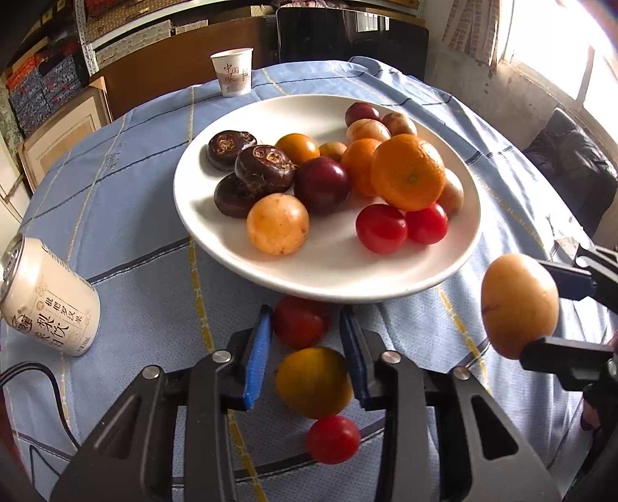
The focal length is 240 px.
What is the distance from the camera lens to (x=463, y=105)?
1.037 ft

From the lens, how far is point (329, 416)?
0.092m

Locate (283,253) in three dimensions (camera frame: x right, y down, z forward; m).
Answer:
(-0.013, -0.001, 0.139)

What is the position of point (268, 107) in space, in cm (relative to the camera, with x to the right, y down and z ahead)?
(-4.2, -16.5, 22.9)

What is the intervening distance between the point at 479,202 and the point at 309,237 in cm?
13.9

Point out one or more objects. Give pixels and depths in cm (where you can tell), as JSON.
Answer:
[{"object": "white drink can", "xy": [48, 299]}, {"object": "tan round fruit", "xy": [520, 306]}, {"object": "yellow-orange fruit", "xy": [313, 382], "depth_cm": 9.2}, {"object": "big orange", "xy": [407, 172], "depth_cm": 11.5}, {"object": "paper cup", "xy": [232, 71], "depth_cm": 28.8}, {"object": "white plate", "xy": [328, 275], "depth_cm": 13.8}]

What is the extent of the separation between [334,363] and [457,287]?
0.381 ft

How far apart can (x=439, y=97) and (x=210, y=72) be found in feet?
3.316

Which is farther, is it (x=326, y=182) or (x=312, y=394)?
(x=326, y=182)

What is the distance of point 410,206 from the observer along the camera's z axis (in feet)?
0.418

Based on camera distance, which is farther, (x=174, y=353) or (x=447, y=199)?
(x=447, y=199)

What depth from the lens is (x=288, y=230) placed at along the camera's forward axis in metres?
0.134

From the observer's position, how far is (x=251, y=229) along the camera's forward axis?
13.4 centimetres

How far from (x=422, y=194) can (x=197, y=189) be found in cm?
15.2

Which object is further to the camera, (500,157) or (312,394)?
(500,157)

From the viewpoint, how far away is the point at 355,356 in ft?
0.268

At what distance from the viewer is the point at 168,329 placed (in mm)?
131

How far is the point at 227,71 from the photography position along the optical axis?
0.939ft
